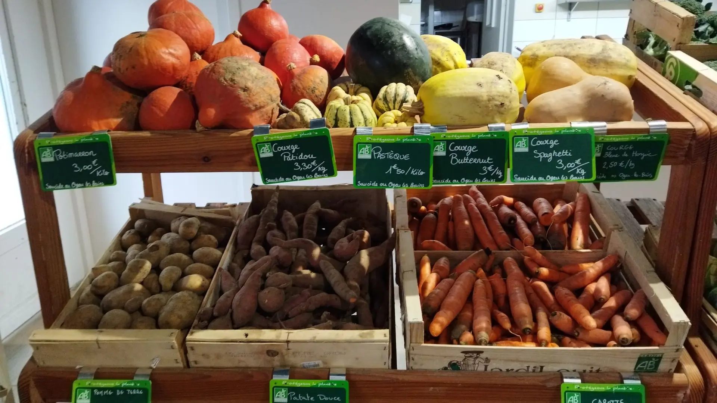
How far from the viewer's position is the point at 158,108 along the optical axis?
1.00 metres

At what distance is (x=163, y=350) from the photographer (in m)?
1.07

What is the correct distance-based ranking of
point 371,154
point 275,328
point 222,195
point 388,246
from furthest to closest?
point 222,195
point 388,246
point 275,328
point 371,154

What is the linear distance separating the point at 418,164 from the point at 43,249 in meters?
0.80

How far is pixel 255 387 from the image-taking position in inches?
42.2

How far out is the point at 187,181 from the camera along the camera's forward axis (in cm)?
275

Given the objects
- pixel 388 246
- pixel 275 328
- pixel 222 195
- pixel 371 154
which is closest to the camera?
pixel 371 154

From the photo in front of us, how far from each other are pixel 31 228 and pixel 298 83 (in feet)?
2.09

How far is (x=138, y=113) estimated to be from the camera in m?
1.05

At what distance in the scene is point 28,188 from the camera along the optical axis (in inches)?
40.4

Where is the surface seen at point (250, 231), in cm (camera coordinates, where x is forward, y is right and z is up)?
(142, -30, -8)

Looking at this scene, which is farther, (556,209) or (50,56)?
(50,56)

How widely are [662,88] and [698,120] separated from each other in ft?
0.84

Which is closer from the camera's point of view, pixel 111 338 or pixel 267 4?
pixel 111 338

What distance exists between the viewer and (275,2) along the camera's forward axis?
2.38 meters

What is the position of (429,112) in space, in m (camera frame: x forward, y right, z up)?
(1.04, 0.14, 0.18)

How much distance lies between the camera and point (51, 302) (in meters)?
1.15

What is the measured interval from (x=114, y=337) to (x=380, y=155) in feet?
2.19

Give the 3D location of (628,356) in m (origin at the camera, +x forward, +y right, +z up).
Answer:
(1.01, 0.53, -0.31)

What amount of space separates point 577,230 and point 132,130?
1.15 m

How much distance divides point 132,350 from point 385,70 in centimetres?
82

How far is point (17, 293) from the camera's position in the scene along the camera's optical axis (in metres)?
2.53

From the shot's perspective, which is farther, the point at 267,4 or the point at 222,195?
the point at 222,195
